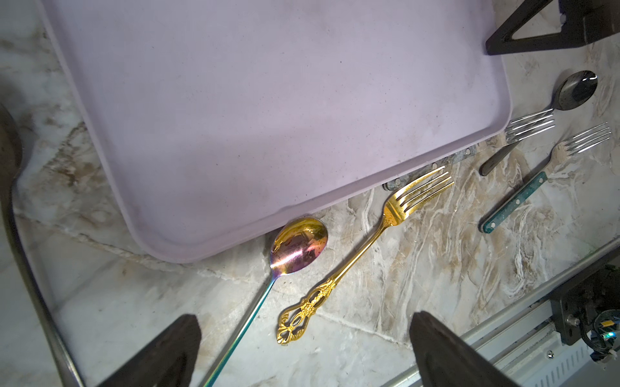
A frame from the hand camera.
Prompt: The surface at (x=454, y=287) is how far from the camera in mm? Just the number.
Response: 237

Prompt: The surface at (x=405, y=271) is how far from the camera in mm? Just the number.
Response: 218

Prompt: The surface at (x=318, y=39) is how far from the camera in mm? Just the number.
Response: 185

